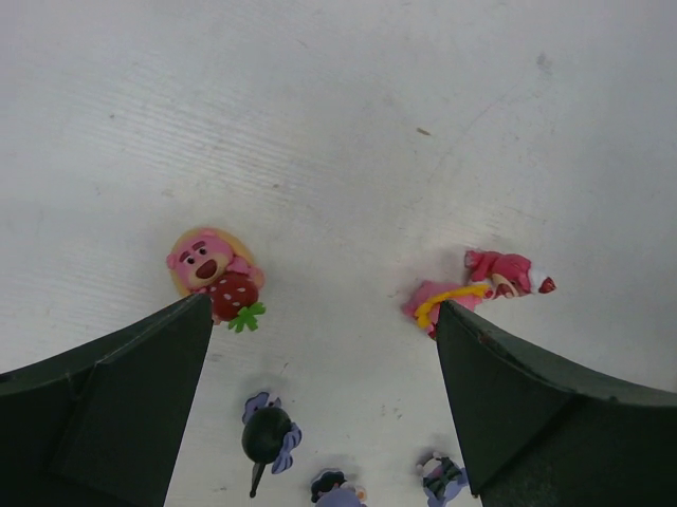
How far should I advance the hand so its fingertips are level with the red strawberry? Estimated 0.057 m.
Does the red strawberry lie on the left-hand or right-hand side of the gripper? Left.
